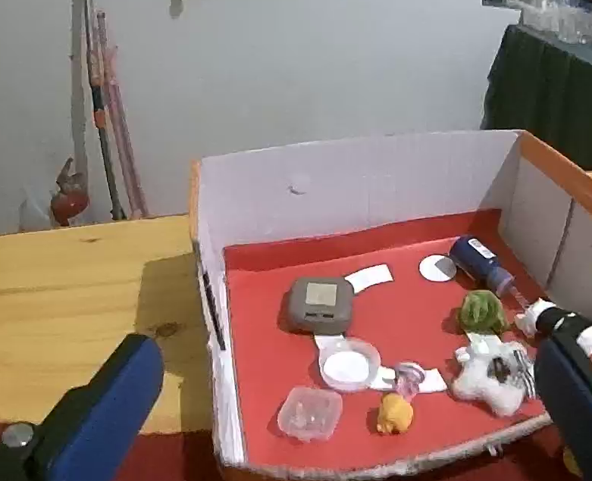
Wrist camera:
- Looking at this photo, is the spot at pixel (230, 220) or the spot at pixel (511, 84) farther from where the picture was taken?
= spot at pixel (511, 84)
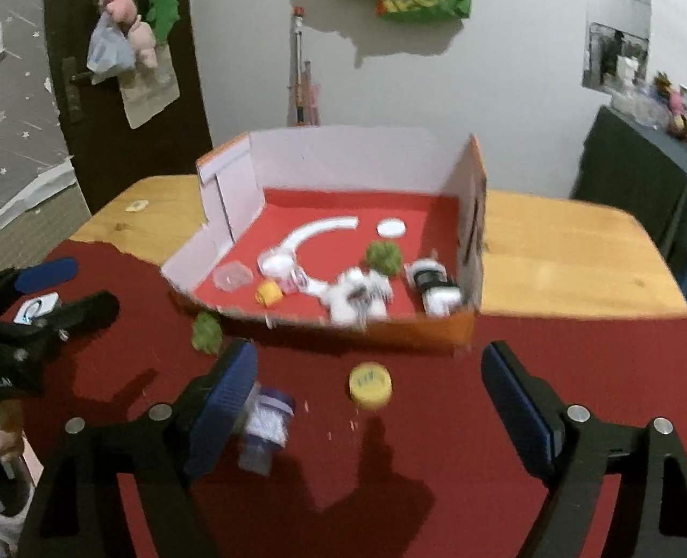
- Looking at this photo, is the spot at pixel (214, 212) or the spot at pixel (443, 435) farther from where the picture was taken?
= spot at pixel (214, 212)
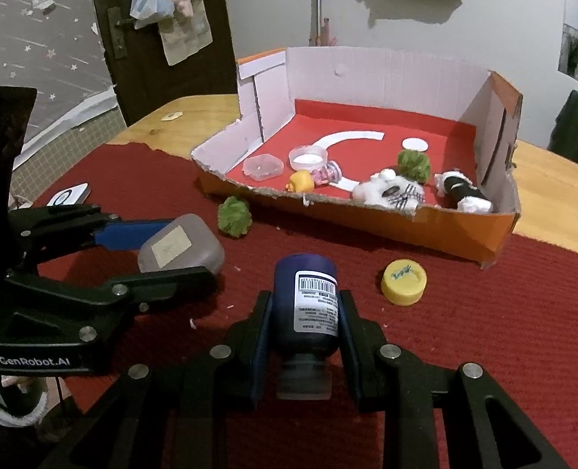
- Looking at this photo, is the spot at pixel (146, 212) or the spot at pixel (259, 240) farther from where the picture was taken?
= spot at pixel (146, 212)
